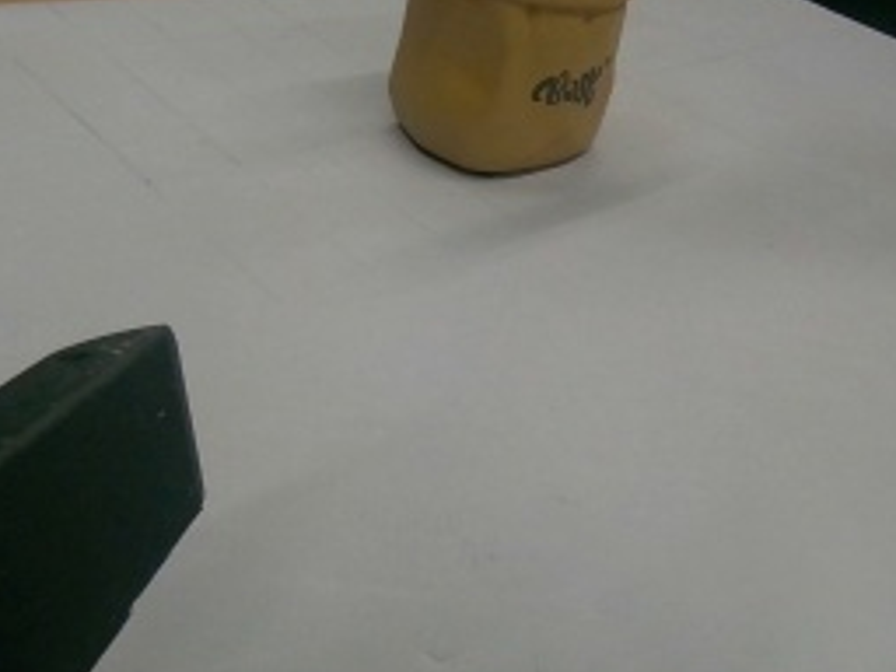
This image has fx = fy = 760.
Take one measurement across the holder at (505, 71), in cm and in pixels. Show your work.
Real span ≈ 8.2 cm
Edge pixels: (390, 78), (614, 78)
Span in pixels = 614 - 390 = 224 px
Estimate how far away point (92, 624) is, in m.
0.069
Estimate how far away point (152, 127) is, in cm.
26.2
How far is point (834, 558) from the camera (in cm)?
17.7
